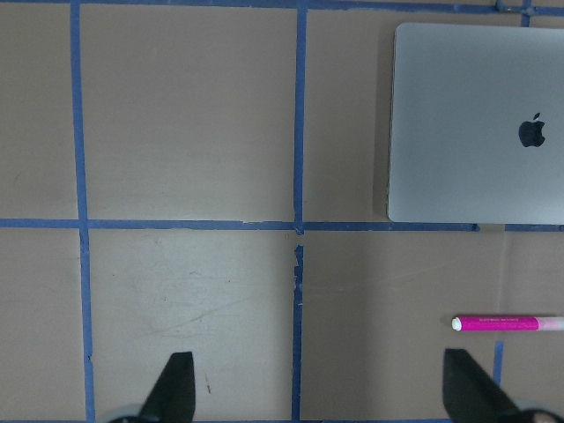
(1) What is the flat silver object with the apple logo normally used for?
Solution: Computing, such as typing and browsing
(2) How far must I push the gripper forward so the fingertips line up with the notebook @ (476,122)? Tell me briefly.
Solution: About 30.3 centimetres along the axis.
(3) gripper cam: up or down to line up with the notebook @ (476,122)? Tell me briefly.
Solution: Head up to aim at the notebook @ (476,122).
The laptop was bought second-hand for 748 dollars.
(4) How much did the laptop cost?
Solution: 748 dollars
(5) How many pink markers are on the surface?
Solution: One
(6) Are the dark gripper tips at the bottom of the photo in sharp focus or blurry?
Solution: Blurry
